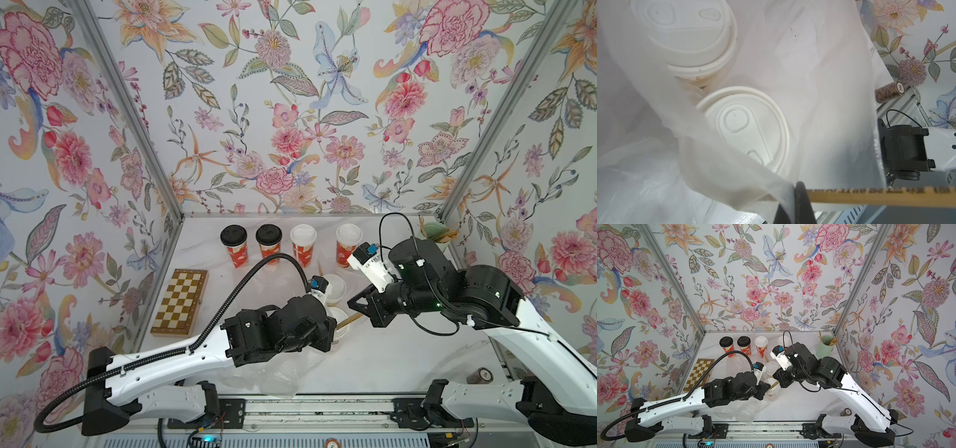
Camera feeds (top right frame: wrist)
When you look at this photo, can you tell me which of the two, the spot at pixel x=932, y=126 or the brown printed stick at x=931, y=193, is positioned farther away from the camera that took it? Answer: the spot at pixel x=932, y=126
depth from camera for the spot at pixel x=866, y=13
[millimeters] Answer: 561 millimeters
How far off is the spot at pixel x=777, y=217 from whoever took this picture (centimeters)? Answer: 7.5 centimeters
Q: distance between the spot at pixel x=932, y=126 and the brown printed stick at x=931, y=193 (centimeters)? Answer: 68.0 centimeters
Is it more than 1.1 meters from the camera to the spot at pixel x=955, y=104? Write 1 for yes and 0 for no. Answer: 0
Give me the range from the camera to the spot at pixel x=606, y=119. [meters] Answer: 0.272 meters
